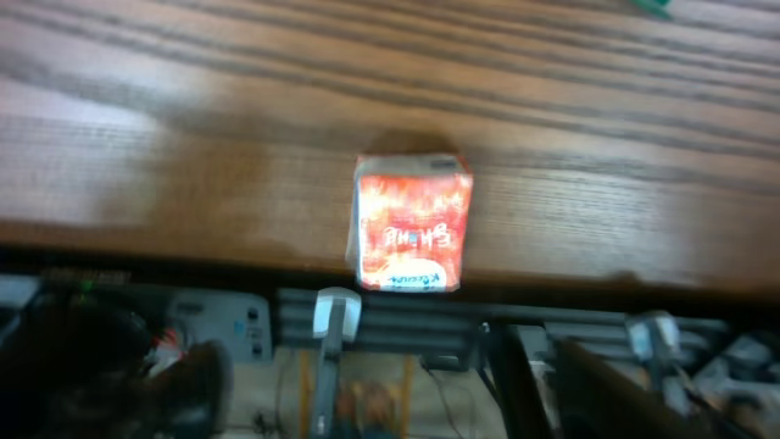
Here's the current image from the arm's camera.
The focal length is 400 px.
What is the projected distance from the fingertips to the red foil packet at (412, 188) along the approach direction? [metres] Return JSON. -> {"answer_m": 0.098}
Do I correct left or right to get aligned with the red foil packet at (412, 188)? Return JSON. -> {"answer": "right"}
